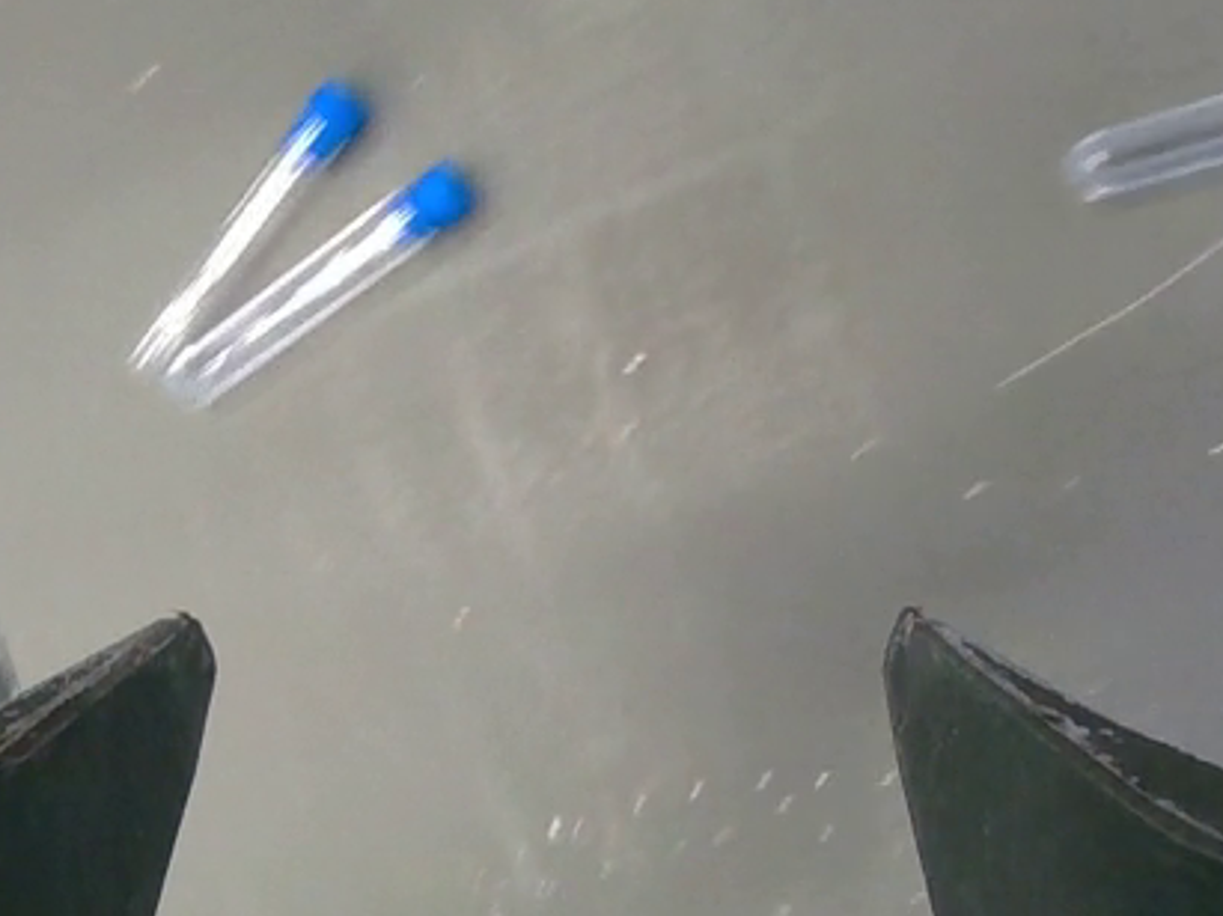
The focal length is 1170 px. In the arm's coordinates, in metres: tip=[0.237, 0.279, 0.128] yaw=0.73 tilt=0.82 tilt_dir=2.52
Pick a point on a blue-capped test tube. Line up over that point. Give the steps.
Blue-capped test tube: pixel (328, 120)
Spot straight below the gripper: (673, 535)
Gap right in the picture: about -0.079 m
Gap up in the picture: about 0.093 m
Picture right, in the arm's axes = (cos(yaw), sin(yaw)) = (cos(0.73), sin(0.73)) = (0.745, 0.667)
Picture up, in the arm's axes = (-sin(yaw), cos(yaw)) = (-0.667, 0.745)
Move = gap right * picture right + gap up * picture up = -0.079 * (0.745, 0.667) + 0.093 * (-0.667, 0.745) = (-0.121, 0.017) m
Target = tip + move = (0.237, 0.279) + (-0.121, 0.017) = (0.116, 0.296) m
Length of the move = sqrt((-0.121)^2 + 0.017^2) = 0.122 m
Lined up before moving (within 0.02 m)? 0.122 >= 0.02, so no
